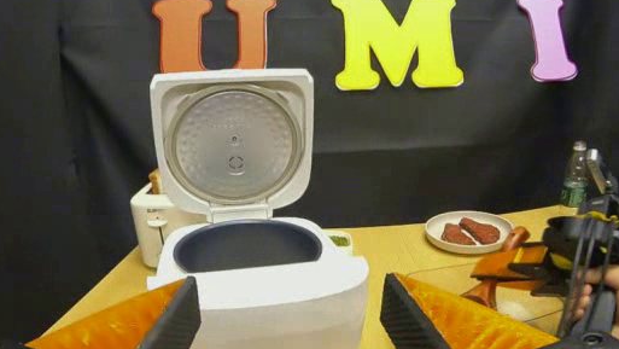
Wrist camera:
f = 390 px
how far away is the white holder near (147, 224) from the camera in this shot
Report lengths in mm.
641
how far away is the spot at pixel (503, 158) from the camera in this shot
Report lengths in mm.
990
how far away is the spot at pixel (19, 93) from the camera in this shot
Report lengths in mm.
689
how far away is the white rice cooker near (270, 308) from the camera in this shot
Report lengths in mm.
331
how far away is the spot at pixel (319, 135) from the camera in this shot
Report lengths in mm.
966
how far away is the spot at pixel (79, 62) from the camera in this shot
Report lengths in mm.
816
